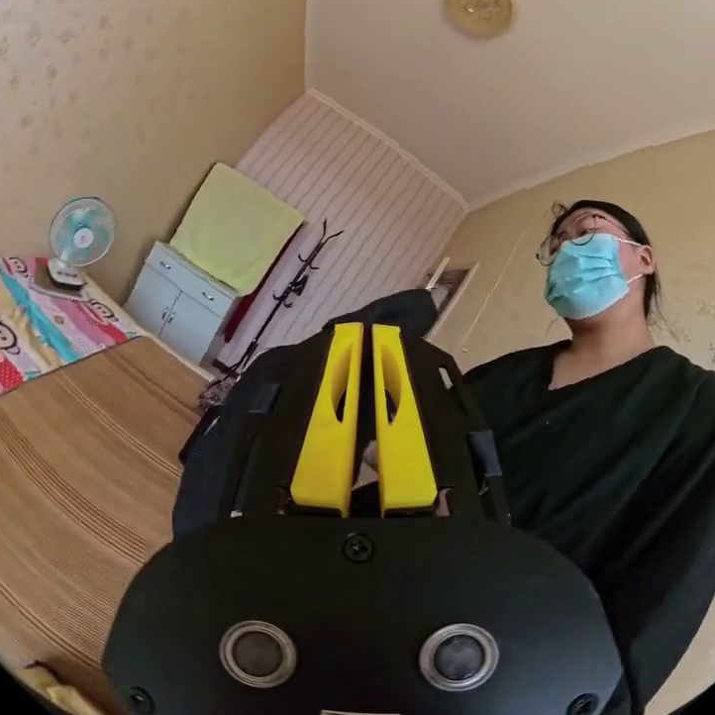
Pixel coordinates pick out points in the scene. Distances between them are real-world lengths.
As the crow flies, the point at (203,375) to the point at (500,341) is 1.78 metres.
Measured from the camera, the farther of the point at (203,375) and the point at (466,259) is the point at (466,259).
Ranking the point at (500,341) and the point at (469,280) by depth, the farther comes out as the point at (469,280).
A string stretched from the point at (469,280) to the point at (466,259) would measure 0.43 metres.
Along the camera's viewing axis, the point at (344,218) is 2.95 metres out.
